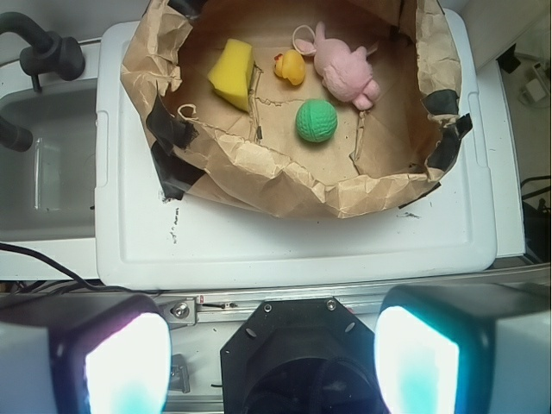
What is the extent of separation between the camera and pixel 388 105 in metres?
0.288

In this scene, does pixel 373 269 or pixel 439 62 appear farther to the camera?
pixel 373 269

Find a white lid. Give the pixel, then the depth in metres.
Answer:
[302, 247], 0.274 metres

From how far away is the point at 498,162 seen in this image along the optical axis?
279 mm

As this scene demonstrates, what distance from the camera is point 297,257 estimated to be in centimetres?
27.5

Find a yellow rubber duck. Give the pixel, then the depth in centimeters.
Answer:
(290, 66), 27.5 centimeters

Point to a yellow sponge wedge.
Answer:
(230,73)

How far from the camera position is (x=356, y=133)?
291 mm

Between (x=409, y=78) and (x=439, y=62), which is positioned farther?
(x=409, y=78)

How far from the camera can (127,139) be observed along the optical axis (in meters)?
0.285

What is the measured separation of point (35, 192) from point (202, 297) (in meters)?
0.222

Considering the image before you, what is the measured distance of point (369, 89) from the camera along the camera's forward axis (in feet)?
0.871

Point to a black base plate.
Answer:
(302, 354)

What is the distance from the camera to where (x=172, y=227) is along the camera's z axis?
0.278m

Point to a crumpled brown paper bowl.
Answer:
[285,185]

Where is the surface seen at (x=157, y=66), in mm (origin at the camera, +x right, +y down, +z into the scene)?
(-74, -102, 195)

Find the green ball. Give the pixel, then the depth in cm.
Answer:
[316, 120], 25.8 cm

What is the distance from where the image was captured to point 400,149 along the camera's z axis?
0.285 meters

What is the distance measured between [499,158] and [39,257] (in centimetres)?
49.4

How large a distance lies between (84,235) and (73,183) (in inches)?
2.33

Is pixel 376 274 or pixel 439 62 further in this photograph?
pixel 376 274

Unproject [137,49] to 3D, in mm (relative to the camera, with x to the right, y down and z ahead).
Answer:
(-89, -115, 195)

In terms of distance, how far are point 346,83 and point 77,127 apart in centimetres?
28.8
